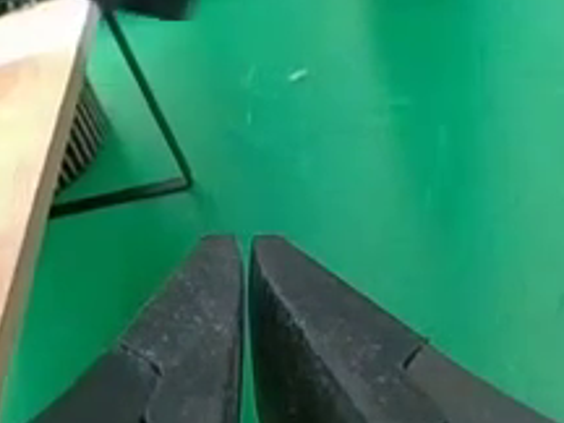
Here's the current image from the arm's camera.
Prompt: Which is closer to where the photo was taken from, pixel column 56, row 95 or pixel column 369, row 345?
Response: pixel column 369, row 345

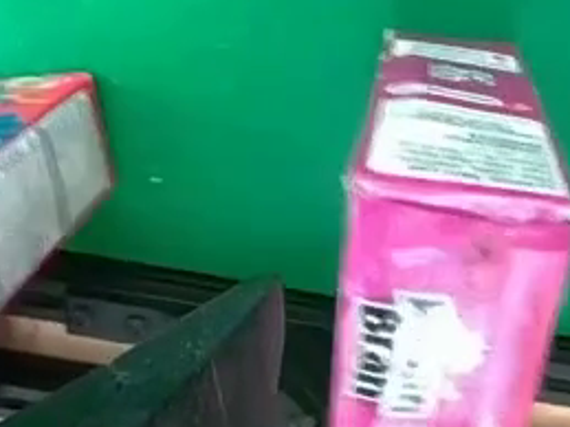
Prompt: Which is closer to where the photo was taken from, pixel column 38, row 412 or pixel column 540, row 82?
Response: pixel column 38, row 412

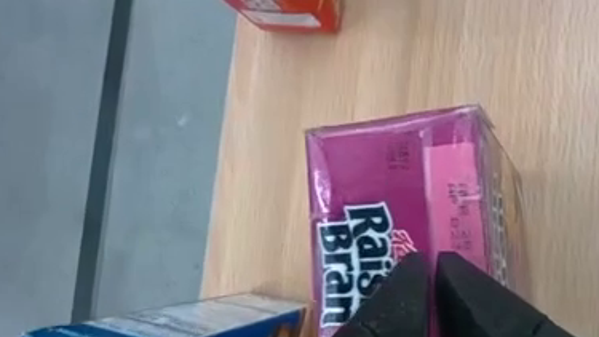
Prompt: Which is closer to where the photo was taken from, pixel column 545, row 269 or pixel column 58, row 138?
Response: pixel column 545, row 269

